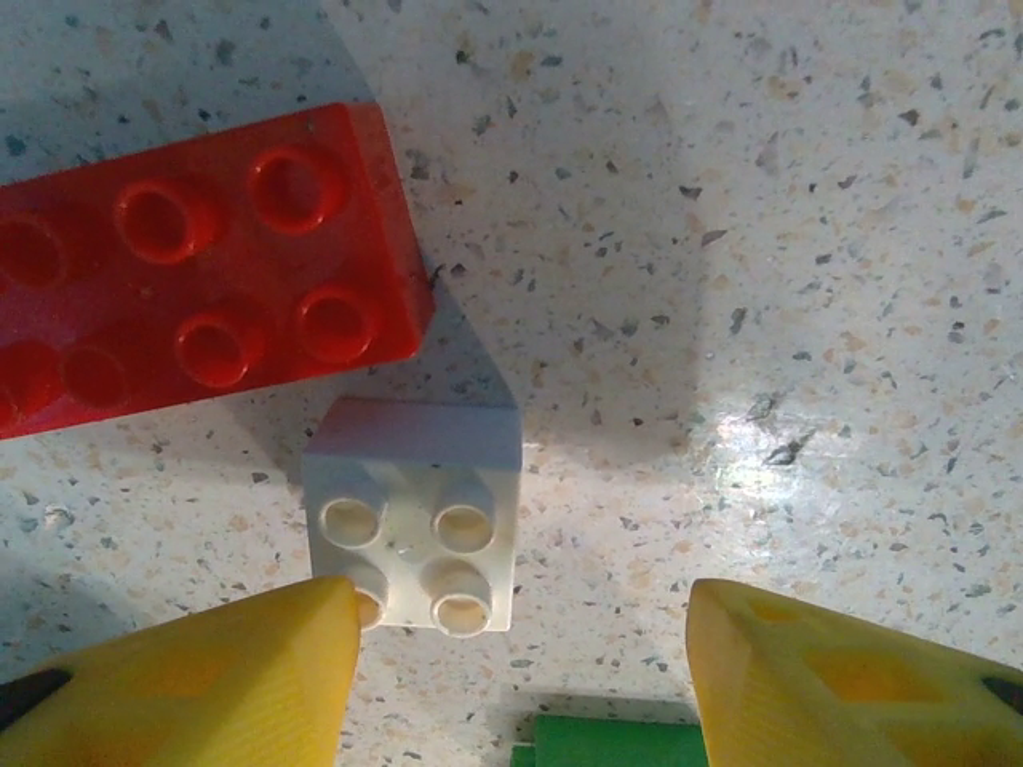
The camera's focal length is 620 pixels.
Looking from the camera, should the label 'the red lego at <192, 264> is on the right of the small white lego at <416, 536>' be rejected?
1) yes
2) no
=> 1
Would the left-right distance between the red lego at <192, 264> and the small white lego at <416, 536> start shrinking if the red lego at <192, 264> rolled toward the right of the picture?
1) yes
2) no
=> 1
